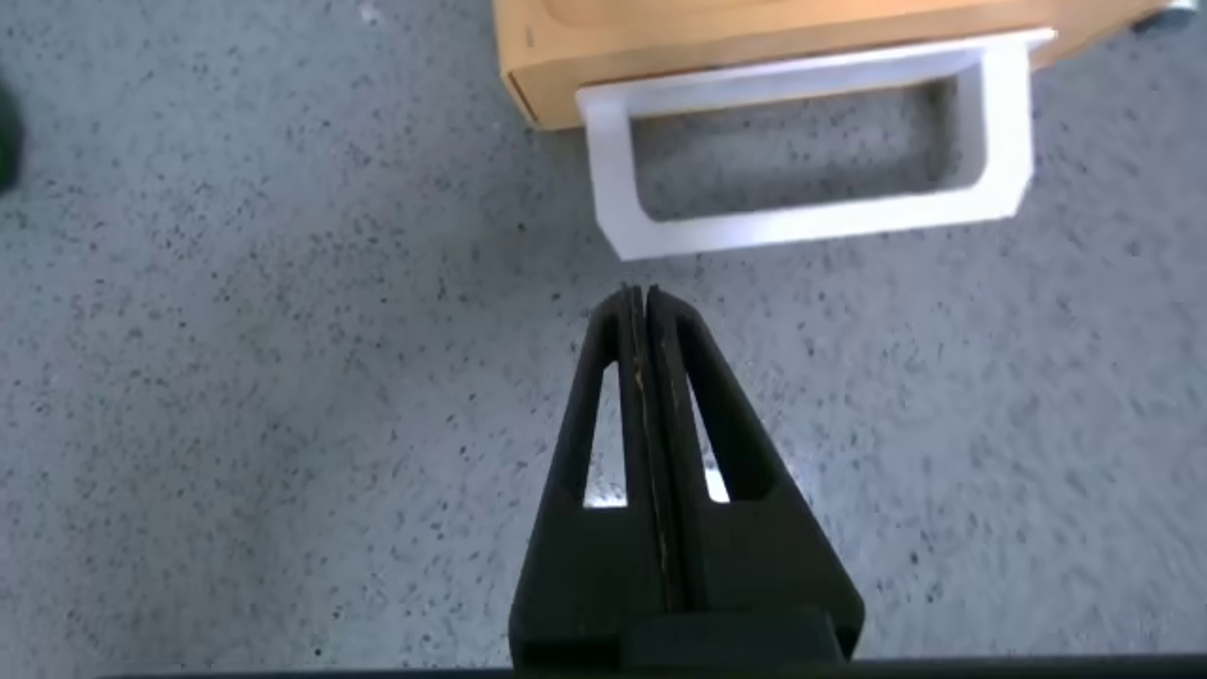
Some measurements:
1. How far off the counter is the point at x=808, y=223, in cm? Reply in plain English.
Relative to the counter, the height of the point at x=808, y=223 is 4.2 centimeters.
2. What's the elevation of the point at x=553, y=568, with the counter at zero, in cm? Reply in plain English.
The point at x=553, y=568 is 18.3 centimeters above the counter.
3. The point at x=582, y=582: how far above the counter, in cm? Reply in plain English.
Measured up from the counter, the point at x=582, y=582 is at 18.5 centimeters.
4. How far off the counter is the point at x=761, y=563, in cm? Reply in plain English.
The point at x=761, y=563 is 18.3 centimeters above the counter.
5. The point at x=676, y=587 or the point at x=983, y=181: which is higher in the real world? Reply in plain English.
The one that's higher is the point at x=676, y=587.
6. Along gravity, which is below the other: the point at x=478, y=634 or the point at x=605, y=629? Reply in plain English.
The one that's lower is the point at x=478, y=634.
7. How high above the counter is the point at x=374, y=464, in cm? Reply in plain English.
The point at x=374, y=464 is 0.0 centimeters above the counter.
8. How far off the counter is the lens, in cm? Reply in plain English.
The lens's height over the counter is 25.3 centimeters.
